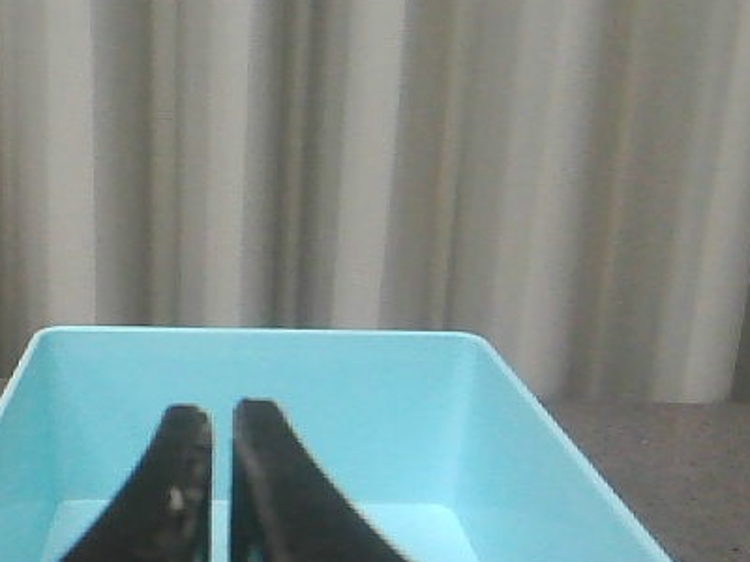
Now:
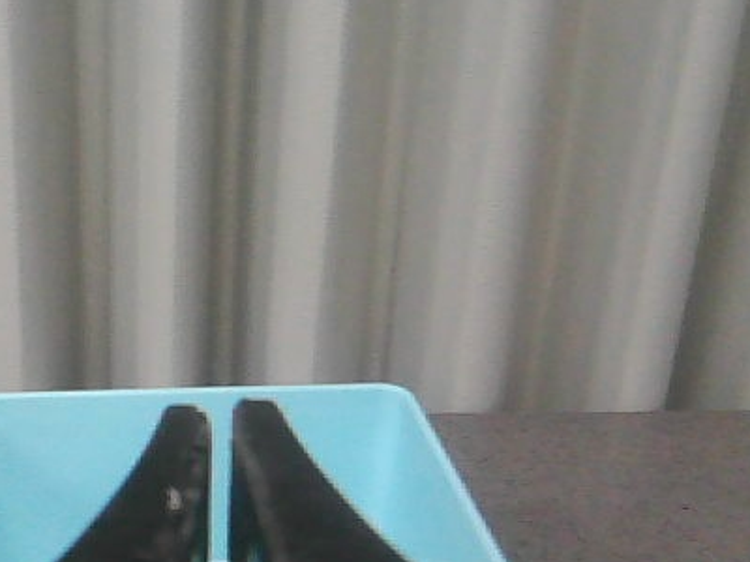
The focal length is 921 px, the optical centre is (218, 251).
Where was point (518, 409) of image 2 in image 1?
[581, 397]
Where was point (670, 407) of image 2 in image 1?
[735, 398]
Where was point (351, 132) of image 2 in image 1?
[419, 115]
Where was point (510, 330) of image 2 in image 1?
[573, 316]
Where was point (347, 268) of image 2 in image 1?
[413, 250]
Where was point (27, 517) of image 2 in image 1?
[110, 447]
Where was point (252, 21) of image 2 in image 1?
[325, 11]
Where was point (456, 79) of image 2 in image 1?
[521, 67]
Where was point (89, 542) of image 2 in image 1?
on the gripper
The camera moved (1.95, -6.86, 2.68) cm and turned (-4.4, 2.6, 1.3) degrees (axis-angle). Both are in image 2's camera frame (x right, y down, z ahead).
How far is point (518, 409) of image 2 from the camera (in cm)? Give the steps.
In image 1: (581, 397)
Lens distortion: small
Corrected for the turn = (581, 397) rotated by (4.4, -2.6, -1.3) degrees = (533, 316)
Shift in y = 316 - 409 = -93 px
Pixels from centre = 316 - 251 = 65 px
Depth = (focal length × move down - pixels from centre × move ahead) / shift = (921 × (-6.86) - 65 × 2.68) / (-93) = (-6318.06 - 174.2) / (-93) = -6492.26 / (-93) = 69.8 cm
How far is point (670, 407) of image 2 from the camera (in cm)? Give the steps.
In image 1: (735, 398)
Lens distortion: small
Corrected for the turn = (735, 398) rotated by (4.4, -2.6, -1.3) degrees = (680, 313)
Shift in y = 313 - 407 = -94 px
Pixels from centre = 313 - 251 = 62 px
Depth = (focal length × move down - pixels from centre × move ahead) / shift = (921 × (-6.86) - 62 × 2.68) / (-94) = (-6318.06 - 166.16) / (-94) = -6484.22 / (-94) = 69.0 cm
